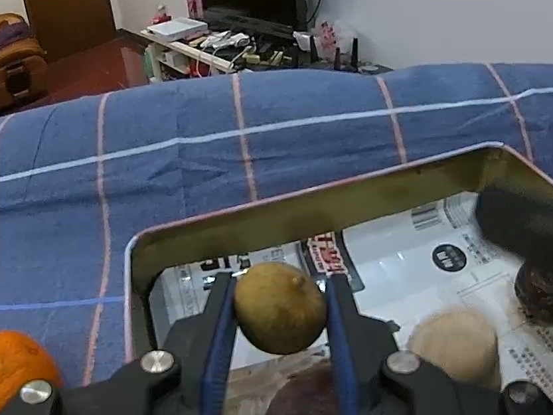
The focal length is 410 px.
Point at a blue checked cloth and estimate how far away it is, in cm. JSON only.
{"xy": [40, 208], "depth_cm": 22.5}
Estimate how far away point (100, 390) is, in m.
0.072
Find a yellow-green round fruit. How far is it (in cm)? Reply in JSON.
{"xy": [279, 305], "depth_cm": 10.2}
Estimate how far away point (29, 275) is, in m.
0.207
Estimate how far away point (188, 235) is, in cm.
17.9
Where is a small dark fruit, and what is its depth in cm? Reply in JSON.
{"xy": [540, 295], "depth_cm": 14.5}
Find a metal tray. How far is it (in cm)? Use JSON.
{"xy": [292, 204], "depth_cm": 18.7}
